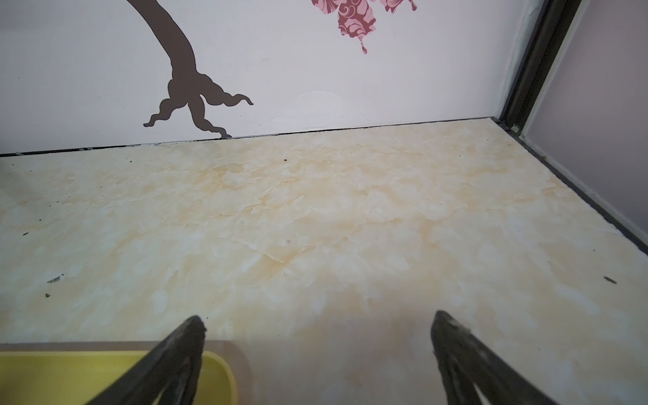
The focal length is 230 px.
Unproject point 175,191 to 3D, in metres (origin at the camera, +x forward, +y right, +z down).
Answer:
(0.340, -0.224, -0.015)

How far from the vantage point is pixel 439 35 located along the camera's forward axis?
0.388 meters

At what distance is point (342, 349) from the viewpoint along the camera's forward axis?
174mm

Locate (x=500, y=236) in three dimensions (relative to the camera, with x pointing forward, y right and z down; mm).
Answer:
(231, 172, 31)

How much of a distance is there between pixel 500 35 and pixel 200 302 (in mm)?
561

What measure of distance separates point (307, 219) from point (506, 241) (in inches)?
7.88

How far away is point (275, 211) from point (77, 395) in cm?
20.7

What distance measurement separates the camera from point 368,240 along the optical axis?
24.3 cm

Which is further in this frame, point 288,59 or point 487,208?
point 288,59

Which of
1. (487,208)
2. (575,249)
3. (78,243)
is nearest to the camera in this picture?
(575,249)

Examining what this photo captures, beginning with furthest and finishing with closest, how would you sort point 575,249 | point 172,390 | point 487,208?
point 487,208
point 575,249
point 172,390

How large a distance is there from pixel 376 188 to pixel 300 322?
7.04 inches

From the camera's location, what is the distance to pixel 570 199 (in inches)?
10.11

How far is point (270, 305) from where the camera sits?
20.2 cm

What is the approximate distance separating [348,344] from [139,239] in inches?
10.63

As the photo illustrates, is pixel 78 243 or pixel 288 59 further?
pixel 288 59

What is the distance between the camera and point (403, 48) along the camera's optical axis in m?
0.399

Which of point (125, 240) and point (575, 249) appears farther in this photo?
point (125, 240)

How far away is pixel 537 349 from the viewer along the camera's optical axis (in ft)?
0.538

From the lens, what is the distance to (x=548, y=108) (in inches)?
14.90

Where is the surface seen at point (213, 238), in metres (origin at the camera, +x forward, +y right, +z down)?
(0.264, -0.128, 0.039)

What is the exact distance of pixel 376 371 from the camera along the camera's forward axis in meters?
0.163

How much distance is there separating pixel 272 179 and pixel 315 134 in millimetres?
141
